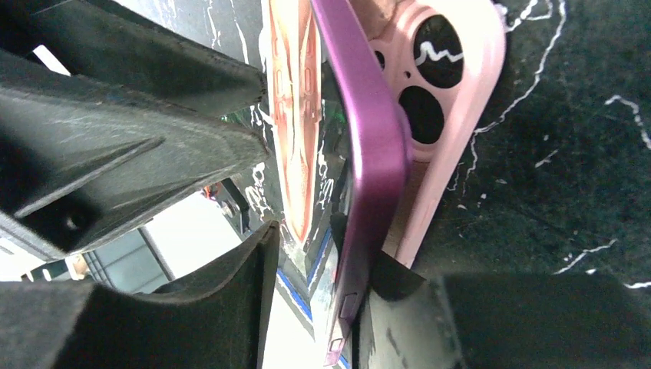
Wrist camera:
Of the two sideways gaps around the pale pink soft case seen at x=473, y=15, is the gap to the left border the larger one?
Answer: Yes.
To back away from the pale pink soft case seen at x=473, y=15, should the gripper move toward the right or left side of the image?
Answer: Left.
